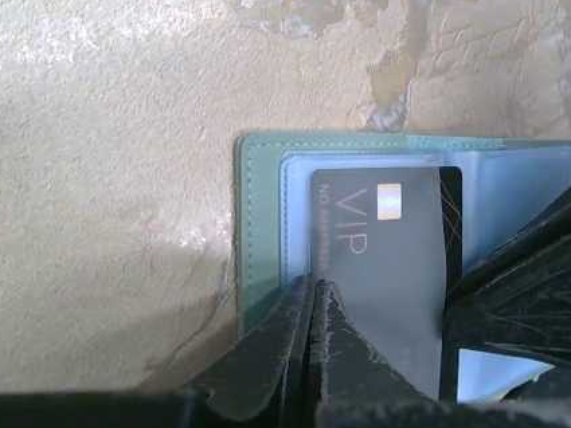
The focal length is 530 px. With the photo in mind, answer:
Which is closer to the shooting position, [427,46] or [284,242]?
[284,242]

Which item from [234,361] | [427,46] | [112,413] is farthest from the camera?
[427,46]

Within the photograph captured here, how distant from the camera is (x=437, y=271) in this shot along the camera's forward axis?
170mm

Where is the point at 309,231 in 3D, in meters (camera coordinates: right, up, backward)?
(0.007, -0.005, -0.150)

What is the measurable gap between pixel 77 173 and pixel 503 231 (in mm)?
144

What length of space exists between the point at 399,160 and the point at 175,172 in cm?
7.0

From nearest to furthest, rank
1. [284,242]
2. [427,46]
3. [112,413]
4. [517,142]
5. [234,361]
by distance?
[112,413] < [234,361] < [284,242] < [427,46] < [517,142]

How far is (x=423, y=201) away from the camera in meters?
0.167

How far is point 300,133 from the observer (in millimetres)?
149

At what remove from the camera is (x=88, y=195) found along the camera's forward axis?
4.82 inches

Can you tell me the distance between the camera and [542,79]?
0.215 m

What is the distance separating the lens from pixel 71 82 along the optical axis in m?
0.118

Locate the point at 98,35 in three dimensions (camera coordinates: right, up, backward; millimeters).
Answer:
(-41, 39, -119)

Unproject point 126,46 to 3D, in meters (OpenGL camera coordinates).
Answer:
(-0.036, 0.038, -0.123)

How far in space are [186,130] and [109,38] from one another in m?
0.027

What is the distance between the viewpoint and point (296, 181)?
146mm

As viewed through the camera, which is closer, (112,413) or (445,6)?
(112,413)

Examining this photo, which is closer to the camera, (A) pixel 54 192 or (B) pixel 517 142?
(A) pixel 54 192

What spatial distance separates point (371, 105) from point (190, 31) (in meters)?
0.062

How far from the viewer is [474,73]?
0.190 m

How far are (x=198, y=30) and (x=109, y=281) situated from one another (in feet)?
0.211

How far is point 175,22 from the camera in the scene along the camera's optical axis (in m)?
0.128

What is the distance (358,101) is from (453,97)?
46 millimetres
